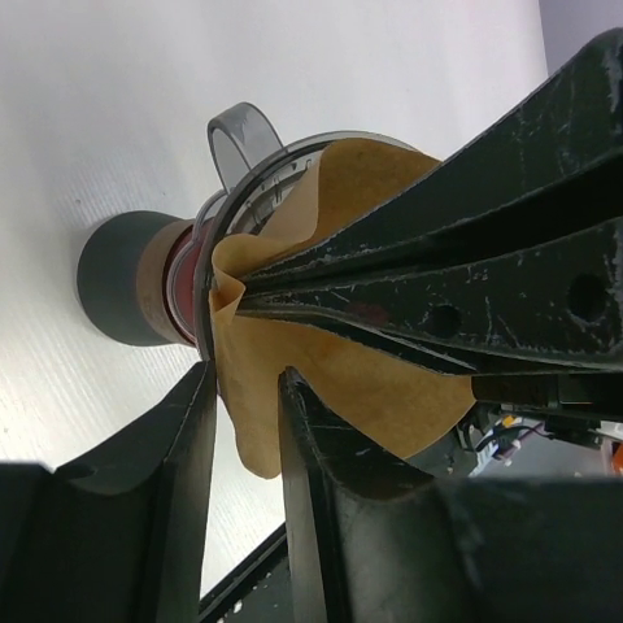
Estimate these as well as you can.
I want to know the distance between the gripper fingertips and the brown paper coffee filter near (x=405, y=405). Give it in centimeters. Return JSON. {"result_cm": 6.1}
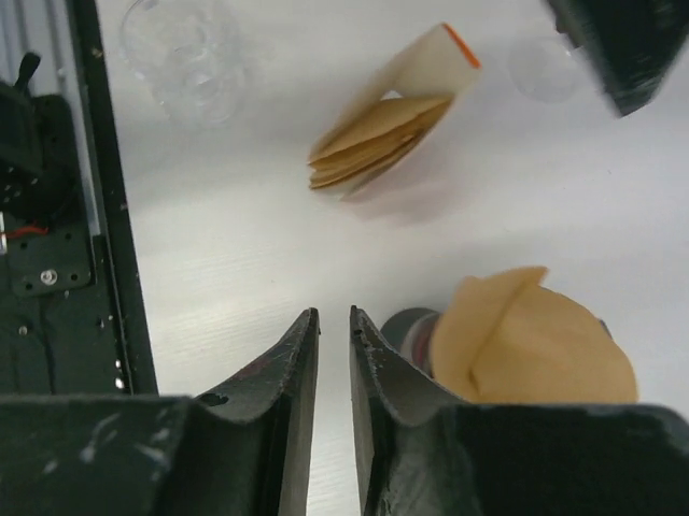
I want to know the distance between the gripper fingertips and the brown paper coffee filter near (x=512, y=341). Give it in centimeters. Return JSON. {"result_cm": 12.4}
